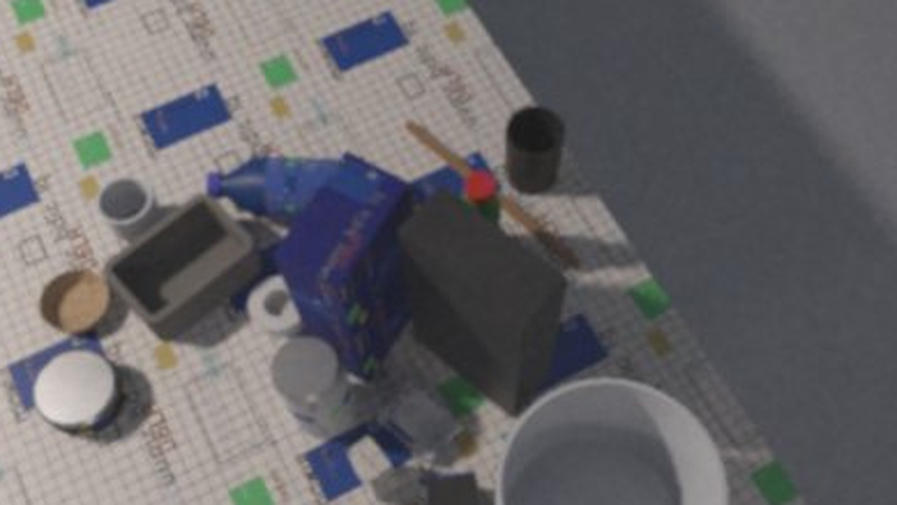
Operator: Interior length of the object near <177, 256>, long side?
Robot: 122 mm
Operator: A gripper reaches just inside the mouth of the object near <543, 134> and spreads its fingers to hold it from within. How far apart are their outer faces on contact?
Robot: 57 mm
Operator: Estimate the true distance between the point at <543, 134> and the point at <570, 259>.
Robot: 147 mm
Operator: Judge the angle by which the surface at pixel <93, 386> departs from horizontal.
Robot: 0 degrees
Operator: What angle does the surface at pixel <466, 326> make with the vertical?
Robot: 0 degrees
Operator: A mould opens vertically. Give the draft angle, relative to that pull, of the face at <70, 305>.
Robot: 89 degrees
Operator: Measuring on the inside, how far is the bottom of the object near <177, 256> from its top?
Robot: 44 mm
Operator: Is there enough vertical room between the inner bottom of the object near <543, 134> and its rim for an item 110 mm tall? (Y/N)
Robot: N
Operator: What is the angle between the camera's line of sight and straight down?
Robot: 28 degrees
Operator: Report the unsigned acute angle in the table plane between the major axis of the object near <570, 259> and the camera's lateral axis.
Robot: 45 degrees
